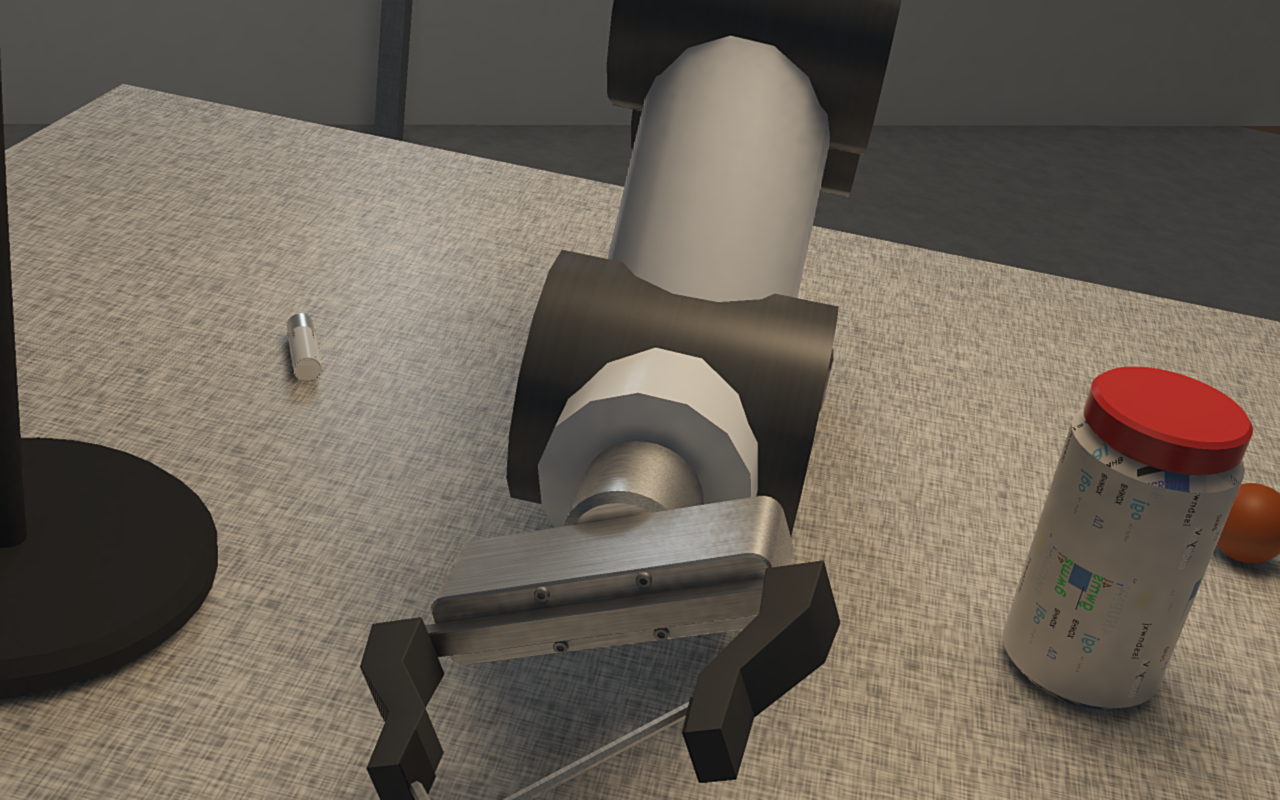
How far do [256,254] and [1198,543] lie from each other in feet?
1.846

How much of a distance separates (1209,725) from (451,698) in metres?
0.319

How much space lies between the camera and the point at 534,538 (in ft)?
1.642

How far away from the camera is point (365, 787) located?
0.534m

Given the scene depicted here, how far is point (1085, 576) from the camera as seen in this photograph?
602 millimetres

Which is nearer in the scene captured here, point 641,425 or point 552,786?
point 552,786

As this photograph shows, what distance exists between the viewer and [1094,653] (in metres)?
0.613

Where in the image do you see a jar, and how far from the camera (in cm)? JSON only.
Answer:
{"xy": [1126, 536], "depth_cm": 58.7}

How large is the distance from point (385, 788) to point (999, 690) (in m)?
0.310

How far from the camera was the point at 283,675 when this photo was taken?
57.9 cm

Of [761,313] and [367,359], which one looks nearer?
[761,313]

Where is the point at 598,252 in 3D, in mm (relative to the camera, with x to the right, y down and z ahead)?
(-27, -96, 972)

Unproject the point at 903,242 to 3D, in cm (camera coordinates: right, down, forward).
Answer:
(63.7, -38.1, 362.7)

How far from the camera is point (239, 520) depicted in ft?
2.172

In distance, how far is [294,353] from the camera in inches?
30.57

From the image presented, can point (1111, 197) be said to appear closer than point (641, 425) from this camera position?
No

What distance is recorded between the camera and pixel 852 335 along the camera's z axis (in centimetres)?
91.8

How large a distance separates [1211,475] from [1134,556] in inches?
1.69
